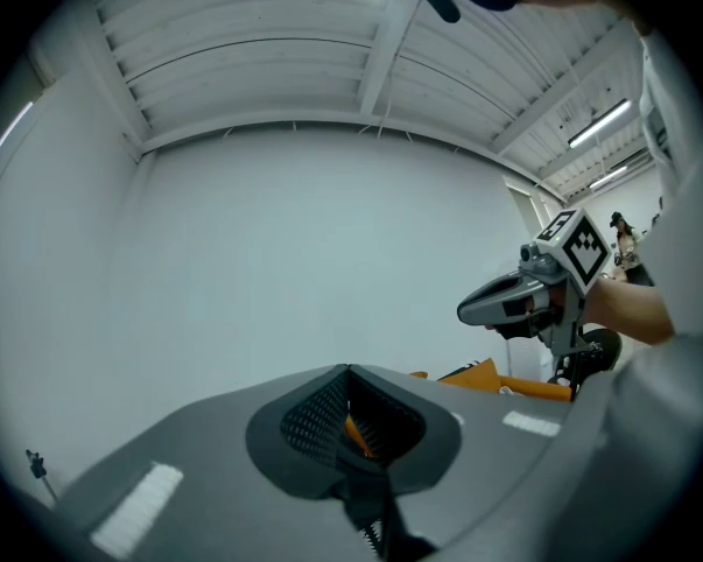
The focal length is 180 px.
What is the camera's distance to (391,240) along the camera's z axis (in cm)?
115.2

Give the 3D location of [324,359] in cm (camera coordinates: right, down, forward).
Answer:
(-14.5, 42.5, 89.5)

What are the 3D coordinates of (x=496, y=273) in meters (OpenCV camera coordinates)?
(1.316, -0.071, 1.336)

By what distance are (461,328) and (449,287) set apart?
1.014ft

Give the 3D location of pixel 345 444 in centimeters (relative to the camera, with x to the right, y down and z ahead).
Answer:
(-2.9, 76.8, 64.5)

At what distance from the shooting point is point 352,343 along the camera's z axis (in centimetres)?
94.7

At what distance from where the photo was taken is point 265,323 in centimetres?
87.1

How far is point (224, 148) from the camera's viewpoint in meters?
1.037

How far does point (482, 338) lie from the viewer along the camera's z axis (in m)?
1.142

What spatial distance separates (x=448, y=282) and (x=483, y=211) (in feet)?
3.397

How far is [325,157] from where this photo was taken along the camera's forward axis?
1201 mm

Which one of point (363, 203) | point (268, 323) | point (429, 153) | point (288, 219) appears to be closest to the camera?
point (268, 323)

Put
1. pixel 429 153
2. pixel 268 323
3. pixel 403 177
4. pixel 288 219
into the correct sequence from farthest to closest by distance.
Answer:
pixel 429 153
pixel 403 177
pixel 288 219
pixel 268 323

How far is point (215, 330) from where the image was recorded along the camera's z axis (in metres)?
0.793

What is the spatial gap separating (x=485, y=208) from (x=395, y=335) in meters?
1.685

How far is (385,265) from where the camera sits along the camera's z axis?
1100mm

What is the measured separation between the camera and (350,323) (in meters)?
0.971

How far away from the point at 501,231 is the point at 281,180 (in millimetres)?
2151

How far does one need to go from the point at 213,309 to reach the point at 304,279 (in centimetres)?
54.0

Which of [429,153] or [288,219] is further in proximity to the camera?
[429,153]

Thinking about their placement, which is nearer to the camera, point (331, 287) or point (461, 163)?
point (331, 287)

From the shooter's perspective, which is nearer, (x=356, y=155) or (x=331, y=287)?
(x=331, y=287)

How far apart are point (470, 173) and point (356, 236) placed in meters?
1.756
